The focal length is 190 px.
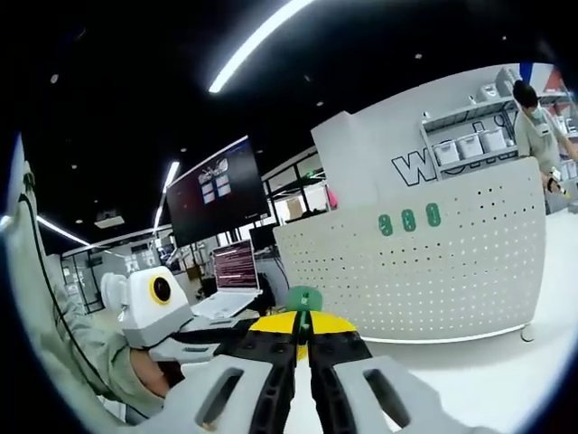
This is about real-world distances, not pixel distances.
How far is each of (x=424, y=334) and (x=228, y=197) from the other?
820mm

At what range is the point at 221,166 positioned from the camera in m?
0.750

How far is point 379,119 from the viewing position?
2.451 metres

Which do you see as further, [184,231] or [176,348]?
[184,231]

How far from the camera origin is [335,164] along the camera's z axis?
292.5cm

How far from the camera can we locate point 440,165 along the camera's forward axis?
1619 mm

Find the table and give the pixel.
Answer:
(489,371)

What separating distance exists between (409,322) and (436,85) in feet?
10.241

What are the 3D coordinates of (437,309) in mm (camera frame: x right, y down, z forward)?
(298, 189, 304)

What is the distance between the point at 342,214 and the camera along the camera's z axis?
1.385ft

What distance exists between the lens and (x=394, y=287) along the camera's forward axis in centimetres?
36.9

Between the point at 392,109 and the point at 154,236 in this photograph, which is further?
the point at 154,236

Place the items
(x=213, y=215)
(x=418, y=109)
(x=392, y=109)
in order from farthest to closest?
(x=392, y=109)
(x=418, y=109)
(x=213, y=215)

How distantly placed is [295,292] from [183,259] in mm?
4717

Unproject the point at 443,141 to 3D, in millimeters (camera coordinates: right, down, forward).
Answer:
(1972, -1110, 1897)

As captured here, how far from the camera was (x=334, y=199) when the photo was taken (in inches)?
113.90

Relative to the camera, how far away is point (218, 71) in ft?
3.818

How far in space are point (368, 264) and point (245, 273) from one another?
0.603 m
